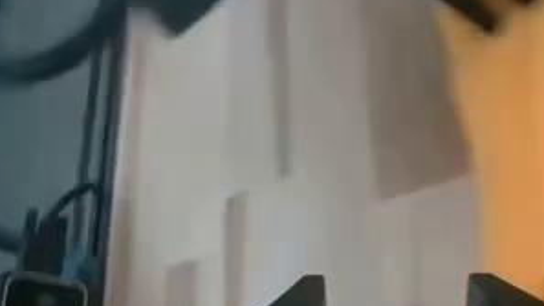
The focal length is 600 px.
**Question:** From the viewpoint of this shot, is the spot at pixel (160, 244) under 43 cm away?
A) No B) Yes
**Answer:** B)

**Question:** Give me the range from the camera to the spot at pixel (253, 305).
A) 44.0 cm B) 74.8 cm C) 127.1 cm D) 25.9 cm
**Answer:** D)

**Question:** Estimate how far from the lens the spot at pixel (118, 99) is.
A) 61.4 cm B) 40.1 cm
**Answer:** B)

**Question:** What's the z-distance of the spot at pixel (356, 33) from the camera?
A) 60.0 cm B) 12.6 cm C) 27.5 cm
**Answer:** C)

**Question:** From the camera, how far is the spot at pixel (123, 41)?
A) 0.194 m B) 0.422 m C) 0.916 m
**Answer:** B)

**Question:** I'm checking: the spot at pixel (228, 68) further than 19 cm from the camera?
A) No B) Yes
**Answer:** B)

